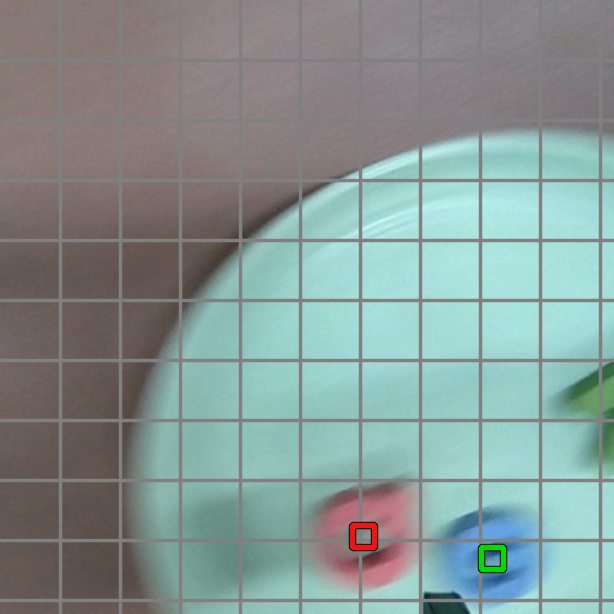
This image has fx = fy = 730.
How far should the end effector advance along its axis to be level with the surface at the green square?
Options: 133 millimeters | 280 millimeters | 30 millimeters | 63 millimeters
63 millimeters
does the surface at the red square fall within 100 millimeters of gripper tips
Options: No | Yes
Yes
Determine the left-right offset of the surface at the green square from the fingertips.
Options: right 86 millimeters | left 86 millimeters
right 86 millimeters
